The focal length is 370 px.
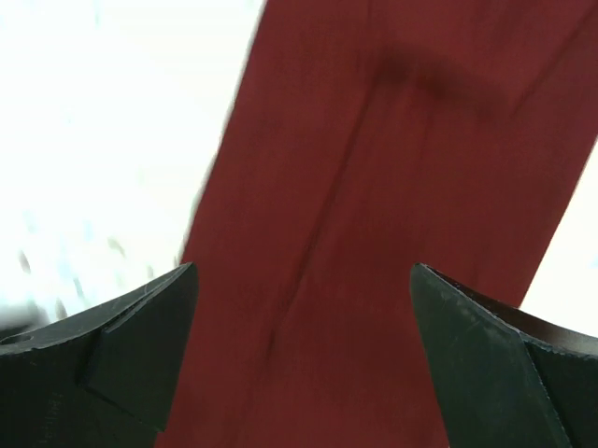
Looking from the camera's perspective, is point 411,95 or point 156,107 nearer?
point 411,95

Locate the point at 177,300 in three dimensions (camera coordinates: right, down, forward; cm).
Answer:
(-4.4, 2.4, 12.5)

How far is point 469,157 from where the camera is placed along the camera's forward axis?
24.1 cm

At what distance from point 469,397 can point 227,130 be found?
0.248 m

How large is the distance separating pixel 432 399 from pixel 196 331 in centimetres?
17.9

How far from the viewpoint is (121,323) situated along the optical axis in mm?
88

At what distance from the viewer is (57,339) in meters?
0.074

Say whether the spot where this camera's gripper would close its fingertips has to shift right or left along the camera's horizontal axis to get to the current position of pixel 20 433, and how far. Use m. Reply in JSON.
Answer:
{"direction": "left", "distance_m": 0.047}

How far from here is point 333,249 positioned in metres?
0.262

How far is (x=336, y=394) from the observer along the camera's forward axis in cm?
26.1

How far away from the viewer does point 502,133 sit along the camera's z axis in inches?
9.30

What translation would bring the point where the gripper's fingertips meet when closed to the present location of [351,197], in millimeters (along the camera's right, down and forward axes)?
(33, -41, 110)

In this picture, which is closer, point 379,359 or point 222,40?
point 379,359

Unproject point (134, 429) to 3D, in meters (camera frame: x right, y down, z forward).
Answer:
(-0.045, 0.052, 0.095)

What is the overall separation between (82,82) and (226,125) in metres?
0.148

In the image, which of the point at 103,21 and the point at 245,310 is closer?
the point at 245,310

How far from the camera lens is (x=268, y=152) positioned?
27.5 centimetres

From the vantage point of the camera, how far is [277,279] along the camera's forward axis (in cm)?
27.2

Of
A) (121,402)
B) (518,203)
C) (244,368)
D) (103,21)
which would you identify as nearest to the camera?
(121,402)

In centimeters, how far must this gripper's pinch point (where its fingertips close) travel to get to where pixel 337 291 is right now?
11.7

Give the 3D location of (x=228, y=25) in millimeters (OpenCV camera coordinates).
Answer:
(-62, -162, 288)

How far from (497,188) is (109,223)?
302 millimetres

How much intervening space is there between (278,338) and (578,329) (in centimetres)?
19.8

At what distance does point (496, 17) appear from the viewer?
235mm

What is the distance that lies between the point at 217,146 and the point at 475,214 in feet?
0.642

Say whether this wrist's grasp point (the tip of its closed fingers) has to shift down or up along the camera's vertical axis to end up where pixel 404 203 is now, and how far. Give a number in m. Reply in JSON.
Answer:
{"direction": "up", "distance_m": 0.036}

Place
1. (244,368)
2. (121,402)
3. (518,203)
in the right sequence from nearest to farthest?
(121,402) < (518,203) < (244,368)
